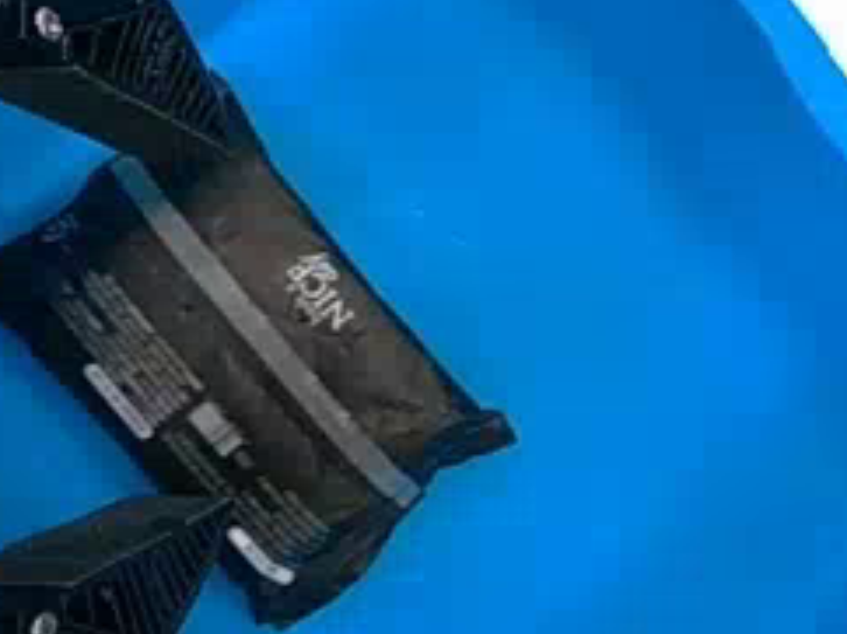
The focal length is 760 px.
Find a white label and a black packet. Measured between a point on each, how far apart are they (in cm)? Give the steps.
White label: pixel (92, 373), depth ≈ 20.3 cm
Black packet: pixel (180, 295), depth ≈ 20.2 cm
Offset in the image plane ≈ 3.2 cm
Depth offset = 20.3 - 20.2 = 0.1 cm
Straight-line distance = √(offset in the image plane² + depth offset²) = √(3.2² + 0.1²) = 3.2 cm
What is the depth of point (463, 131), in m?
0.244
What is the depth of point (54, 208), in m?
0.219
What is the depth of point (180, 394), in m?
0.203
